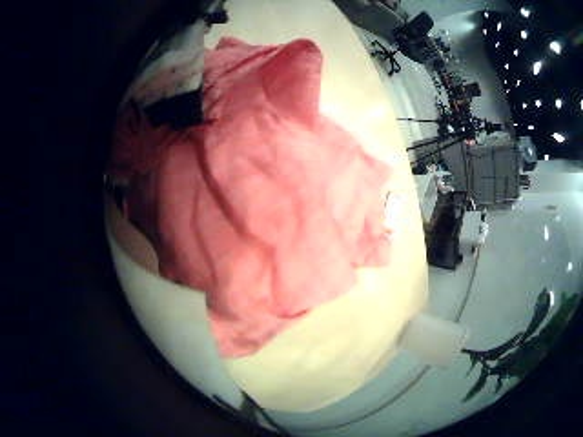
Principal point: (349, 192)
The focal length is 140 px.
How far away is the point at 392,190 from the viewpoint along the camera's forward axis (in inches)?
9.48

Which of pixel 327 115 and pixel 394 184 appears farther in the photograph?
pixel 394 184

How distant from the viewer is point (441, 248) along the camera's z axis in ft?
3.166

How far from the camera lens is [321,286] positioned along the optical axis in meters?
0.092

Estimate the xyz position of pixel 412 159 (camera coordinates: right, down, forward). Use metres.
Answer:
(0.892, -0.471, 1.808)

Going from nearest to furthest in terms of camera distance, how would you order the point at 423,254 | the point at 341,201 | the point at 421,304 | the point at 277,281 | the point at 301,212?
the point at 277,281 < the point at 301,212 < the point at 341,201 < the point at 423,254 < the point at 421,304

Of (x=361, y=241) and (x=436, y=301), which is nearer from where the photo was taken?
(x=361, y=241)

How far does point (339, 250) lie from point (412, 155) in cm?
202.3

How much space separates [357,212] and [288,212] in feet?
0.301

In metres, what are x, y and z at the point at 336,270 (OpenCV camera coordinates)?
(-0.012, 0.065, 0.105)

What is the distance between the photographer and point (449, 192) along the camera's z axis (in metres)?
1.412

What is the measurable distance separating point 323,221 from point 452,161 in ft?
6.714

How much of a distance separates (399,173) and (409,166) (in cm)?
4.6

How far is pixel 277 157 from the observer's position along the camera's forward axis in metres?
0.102

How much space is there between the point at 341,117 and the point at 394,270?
0.953ft

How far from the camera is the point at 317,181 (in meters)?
0.129

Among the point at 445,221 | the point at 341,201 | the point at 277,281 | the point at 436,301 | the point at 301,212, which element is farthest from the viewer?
the point at 445,221

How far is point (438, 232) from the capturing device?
1.017m

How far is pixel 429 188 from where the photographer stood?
1326 mm

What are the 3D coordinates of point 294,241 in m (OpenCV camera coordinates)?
(-0.043, 0.037, 0.097)

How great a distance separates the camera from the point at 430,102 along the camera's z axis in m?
2.802

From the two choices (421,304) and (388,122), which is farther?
(421,304)

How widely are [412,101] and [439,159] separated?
1.262m
